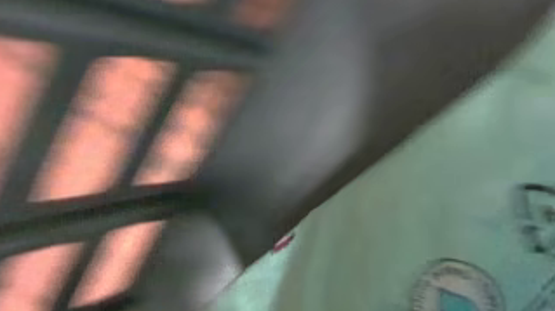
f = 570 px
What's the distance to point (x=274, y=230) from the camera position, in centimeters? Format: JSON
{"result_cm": 14}

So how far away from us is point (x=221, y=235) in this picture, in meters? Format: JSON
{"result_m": 0.14}

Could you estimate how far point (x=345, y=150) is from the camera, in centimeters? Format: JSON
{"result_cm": 13}

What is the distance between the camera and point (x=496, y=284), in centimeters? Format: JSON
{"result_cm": 9}

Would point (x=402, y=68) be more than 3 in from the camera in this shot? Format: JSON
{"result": true}

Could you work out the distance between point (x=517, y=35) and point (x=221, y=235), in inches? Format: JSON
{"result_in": 3}

